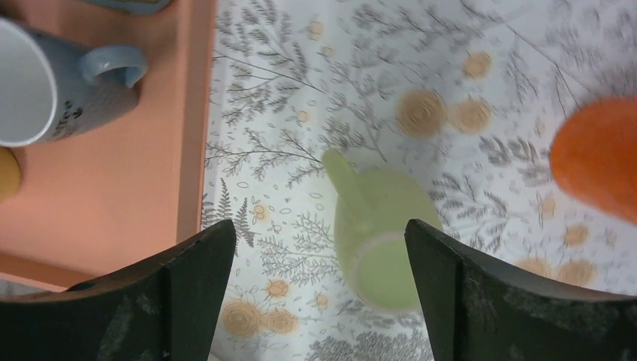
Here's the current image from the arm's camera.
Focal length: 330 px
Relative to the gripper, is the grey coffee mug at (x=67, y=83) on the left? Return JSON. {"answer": true}
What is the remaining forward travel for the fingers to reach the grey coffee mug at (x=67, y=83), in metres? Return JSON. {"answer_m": 0.080}
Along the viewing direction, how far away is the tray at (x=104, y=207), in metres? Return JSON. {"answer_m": 0.296}
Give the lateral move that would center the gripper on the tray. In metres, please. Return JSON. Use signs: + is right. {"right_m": -0.198}
